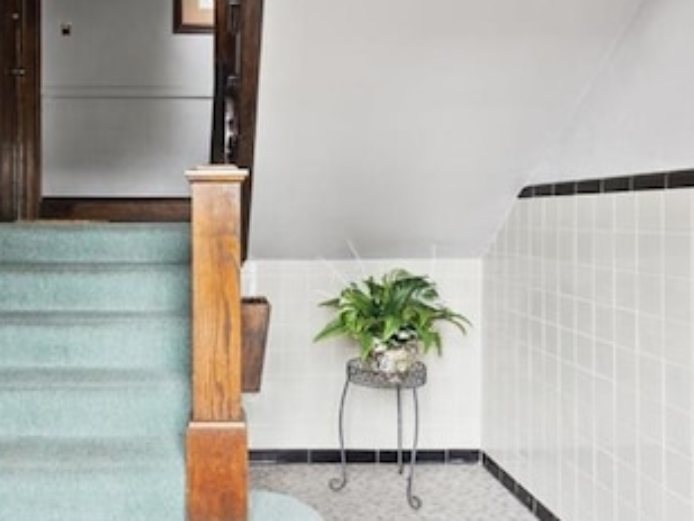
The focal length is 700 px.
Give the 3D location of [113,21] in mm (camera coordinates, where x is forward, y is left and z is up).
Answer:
(3769, 1328, 1361)

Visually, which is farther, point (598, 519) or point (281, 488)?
point (281, 488)

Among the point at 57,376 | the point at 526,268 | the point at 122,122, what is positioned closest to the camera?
the point at 57,376

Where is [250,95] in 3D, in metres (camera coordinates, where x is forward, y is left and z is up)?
(1.92, 0.27, 0.46)

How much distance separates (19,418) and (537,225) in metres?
1.76

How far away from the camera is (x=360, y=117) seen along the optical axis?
2148 mm

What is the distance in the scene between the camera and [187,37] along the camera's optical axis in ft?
12.7

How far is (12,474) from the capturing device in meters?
1.73

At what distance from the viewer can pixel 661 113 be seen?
1865mm

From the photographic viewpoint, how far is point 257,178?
2354 millimetres

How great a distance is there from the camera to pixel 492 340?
9.56 ft

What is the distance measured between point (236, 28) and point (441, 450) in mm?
1935

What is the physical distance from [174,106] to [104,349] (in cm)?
209

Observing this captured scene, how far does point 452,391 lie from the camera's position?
3.03m

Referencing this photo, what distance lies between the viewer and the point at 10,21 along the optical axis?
3.25 metres

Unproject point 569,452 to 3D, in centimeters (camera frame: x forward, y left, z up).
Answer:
(231, -65, -58)

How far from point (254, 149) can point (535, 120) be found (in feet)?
2.80

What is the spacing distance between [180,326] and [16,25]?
2145 millimetres

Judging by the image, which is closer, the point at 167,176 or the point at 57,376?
the point at 57,376

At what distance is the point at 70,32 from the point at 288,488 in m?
2.74

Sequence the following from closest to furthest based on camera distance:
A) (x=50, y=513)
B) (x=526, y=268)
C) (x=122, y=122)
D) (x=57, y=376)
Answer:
(x=50, y=513)
(x=57, y=376)
(x=526, y=268)
(x=122, y=122)

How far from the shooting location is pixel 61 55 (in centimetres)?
373
